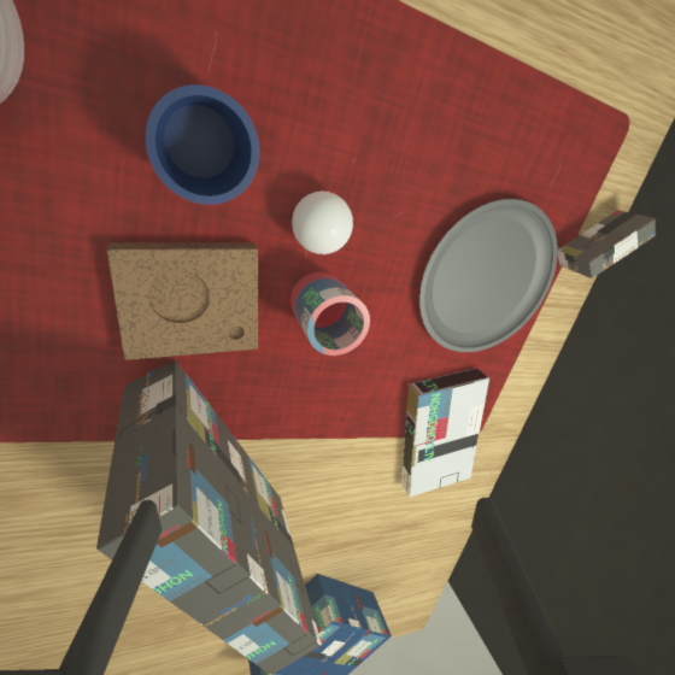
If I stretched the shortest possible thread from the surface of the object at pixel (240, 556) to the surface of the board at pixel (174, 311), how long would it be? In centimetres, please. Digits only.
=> 1
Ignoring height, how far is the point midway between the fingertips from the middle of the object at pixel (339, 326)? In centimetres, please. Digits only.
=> 7
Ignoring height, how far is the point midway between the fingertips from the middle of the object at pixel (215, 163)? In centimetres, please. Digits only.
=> 10
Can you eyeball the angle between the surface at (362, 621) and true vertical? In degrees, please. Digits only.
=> 1
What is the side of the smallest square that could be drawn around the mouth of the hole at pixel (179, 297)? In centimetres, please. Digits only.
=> 4
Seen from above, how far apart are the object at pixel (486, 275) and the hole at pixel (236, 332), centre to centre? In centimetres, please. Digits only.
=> 23
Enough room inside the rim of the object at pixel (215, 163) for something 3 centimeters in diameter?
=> Yes.
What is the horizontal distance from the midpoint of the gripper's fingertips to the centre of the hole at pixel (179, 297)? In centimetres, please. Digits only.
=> 4
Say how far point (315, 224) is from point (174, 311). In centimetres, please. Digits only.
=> 12
